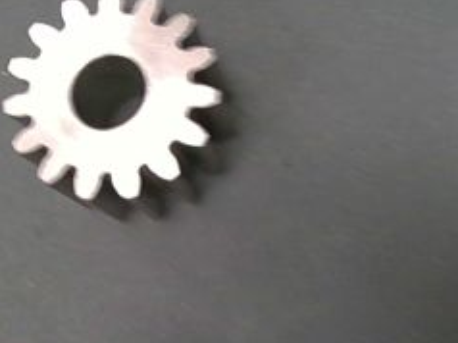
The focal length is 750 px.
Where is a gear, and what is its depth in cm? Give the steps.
Location: (131, 147)
Edge pixels: (6, 99), (215, 90)
Size in the image = √((215 − 6)² + (99 − 90)²) = 209 px
Physical size ≈ 4.0 cm
Depth = focal length × physical size / size in the image = 750 × 4.0 / 209 = 14.4 cm
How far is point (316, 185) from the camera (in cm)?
15.3
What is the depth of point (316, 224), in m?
0.15
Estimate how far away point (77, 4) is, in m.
0.14
